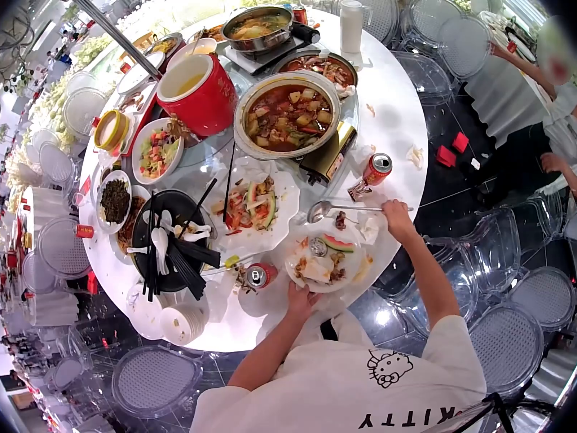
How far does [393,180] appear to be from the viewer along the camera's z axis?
2.002ft

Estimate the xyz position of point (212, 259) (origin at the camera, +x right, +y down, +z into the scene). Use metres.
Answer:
(-0.166, 0.095, 0.460)

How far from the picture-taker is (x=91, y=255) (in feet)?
2.547

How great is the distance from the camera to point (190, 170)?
0.731m

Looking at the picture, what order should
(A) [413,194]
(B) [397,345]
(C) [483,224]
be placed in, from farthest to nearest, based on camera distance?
(B) [397,345] > (C) [483,224] > (A) [413,194]

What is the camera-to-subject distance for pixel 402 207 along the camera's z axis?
0.509 meters

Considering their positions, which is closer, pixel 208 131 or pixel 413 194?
pixel 413 194

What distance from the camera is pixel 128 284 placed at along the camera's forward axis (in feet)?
2.403

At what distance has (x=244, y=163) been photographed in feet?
2.012

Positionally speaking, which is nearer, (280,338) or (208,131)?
(280,338)

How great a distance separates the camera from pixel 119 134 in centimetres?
60.8

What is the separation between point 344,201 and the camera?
0.625 m

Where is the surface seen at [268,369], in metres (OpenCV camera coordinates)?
(-0.039, 0.321, 0.382)

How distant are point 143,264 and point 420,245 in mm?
733

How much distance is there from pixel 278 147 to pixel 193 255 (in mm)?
330

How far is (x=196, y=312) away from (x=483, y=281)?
135.1cm

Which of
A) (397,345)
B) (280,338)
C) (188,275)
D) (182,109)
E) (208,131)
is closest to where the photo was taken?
(280,338)

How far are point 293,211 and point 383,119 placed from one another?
43.9 centimetres

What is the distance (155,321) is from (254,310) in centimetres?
35.6

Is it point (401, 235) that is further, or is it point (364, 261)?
point (364, 261)

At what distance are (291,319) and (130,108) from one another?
97.4 centimetres

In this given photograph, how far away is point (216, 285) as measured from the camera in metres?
0.652

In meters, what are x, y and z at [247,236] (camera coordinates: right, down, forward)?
(-0.113, 0.056, 0.598)
